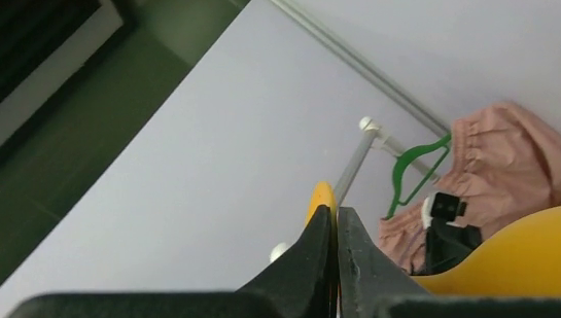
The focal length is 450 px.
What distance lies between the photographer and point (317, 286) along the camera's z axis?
8.0 centimetres

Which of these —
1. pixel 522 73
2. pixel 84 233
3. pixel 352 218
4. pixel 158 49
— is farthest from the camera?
pixel 158 49

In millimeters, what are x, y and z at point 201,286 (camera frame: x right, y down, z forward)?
(-163, 268, 969)

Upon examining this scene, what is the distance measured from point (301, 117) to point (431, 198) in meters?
0.45

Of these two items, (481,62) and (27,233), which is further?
(27,233)

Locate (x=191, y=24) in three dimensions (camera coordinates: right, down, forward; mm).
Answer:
(-488, -757, 2572)

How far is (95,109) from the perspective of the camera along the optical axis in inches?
100.34

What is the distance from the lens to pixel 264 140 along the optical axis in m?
1.02

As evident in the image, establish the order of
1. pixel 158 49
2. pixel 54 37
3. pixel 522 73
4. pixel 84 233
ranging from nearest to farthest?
pixel 522 73 → pixel 84 233 → pixel 54 37 → pixel 158 49

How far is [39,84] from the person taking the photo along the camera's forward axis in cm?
246.3

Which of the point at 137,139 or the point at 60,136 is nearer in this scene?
the point at 137,139

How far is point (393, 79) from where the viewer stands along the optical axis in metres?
1.01

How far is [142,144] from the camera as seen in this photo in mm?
1009

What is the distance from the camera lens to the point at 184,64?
2.61 meters

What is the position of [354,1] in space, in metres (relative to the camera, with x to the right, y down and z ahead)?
(0.147, -0.311, 0.864)

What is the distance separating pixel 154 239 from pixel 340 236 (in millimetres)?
926

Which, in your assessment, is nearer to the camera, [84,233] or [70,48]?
[84,233]

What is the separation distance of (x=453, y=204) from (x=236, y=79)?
58.7cm

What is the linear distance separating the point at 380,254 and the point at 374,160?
0.93 m

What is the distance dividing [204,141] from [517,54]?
0.66m

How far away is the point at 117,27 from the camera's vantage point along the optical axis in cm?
255.6

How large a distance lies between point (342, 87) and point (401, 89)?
140 mm

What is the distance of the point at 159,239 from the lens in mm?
982
